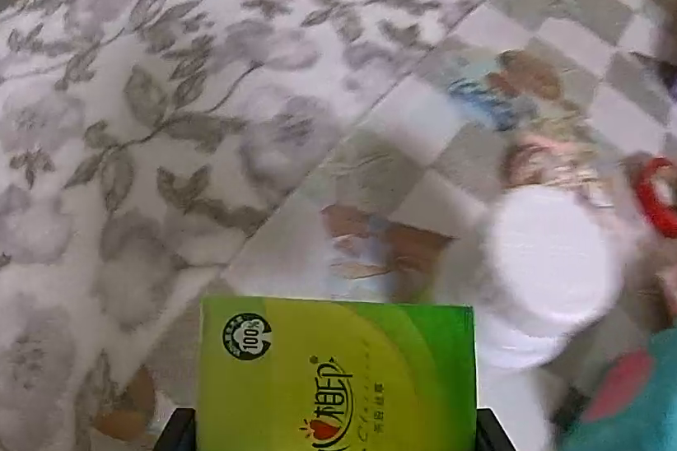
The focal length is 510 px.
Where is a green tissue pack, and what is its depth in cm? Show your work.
Pixel: (338, 403)
Edges: (198, 398), (476, 410)
Size in the image = sqrt((476 - 198)^2 + (410 - 398)^2) = 278 px
Actual size: about 6.1 cm
Distance from the camera = focal length * actual size / size in the image = 510 * 6.1 / 278 = 11.2 cm
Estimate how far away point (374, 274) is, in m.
0.25
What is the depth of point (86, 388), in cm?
21.8
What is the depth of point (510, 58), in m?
0.33
